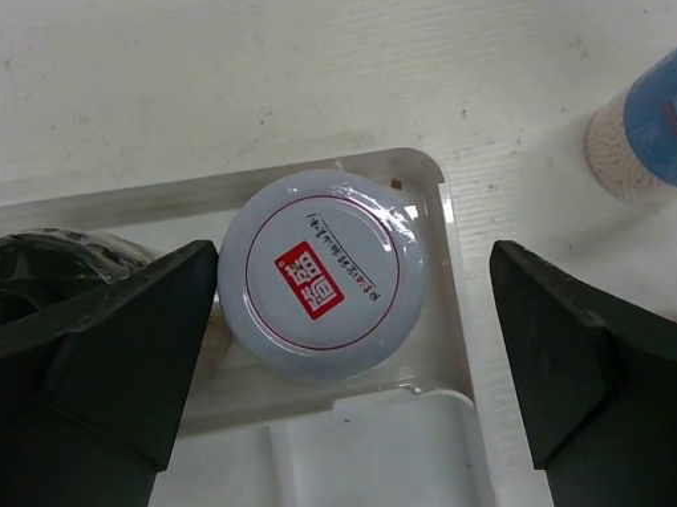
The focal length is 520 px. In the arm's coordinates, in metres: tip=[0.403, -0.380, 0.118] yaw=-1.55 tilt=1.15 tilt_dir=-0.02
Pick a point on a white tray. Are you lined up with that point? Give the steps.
White tray: pixel (392, 434)
Going straight down, the gripper lands at: (351, 254)
Offset right in the picture ≈ 0.024 m
Offset up in the picture ≈ -0.066 m
Picture right, in the arm's axes = (cos(yaw), sin(yaw)) = (cos(-1.55), sin(-1.55)) = (0.021, -1.000)
Picture up, in the arm's axes = (-sin(yaw), cos(yaw)) = (1.000, 0.021)
Move = offset right · picture right + offset up · picture up = 0.024 · (0.021, -1.000) + (-0.066) · (1.000, 0.021) = (-0.065, -0.025) m
New position = tip + move = (0.403, -0.380) + (-0.065, -0.025) = (0.338, -0.405) m
Length of the move = √((-0.065)² + (-0.025)²) = 0.070 m
Lined up (within 0.02 m)? 0.070 ≥ 0.02, so no
